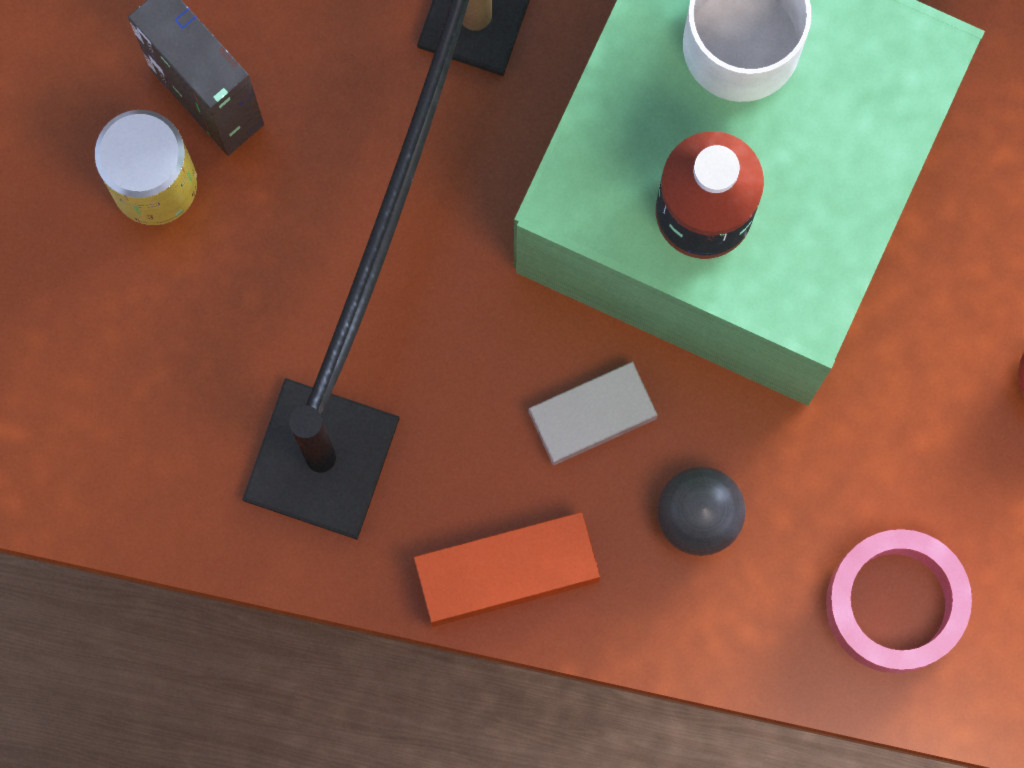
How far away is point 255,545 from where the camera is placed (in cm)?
281.0

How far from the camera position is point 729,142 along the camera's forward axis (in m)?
2.520

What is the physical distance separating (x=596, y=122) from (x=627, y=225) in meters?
0.078

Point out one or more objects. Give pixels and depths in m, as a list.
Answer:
- block (592,413): 2.797 m
- can (146,167): 2.725 m

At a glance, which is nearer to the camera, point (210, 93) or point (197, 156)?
point (210, 93)

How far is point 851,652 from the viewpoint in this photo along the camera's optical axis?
2776 mm

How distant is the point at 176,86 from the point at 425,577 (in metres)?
0.411

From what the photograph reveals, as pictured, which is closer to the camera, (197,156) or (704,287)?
(704,287)

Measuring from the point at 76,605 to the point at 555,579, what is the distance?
967 mm

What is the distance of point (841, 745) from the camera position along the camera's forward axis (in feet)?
11.788

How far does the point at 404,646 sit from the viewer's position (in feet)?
11.828

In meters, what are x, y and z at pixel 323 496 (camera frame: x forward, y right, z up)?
(2.800, -0.142, -0.085)

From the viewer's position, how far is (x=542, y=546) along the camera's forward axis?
276.4cm

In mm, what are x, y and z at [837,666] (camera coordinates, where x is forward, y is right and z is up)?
(2798, 245, -213)

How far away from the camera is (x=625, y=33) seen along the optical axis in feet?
8.713

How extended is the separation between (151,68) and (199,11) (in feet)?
0.205

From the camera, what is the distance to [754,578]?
2.807m

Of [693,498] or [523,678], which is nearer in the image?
[693,498]
